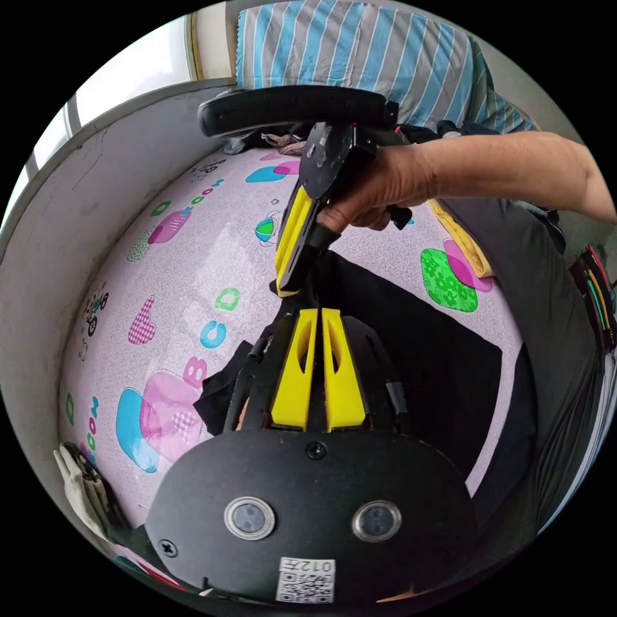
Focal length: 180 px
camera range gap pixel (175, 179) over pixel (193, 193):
9 cm
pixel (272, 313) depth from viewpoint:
26 cm
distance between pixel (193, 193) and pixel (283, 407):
69 cm
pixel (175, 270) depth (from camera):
30 cm
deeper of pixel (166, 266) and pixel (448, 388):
Pixel (166, 266)
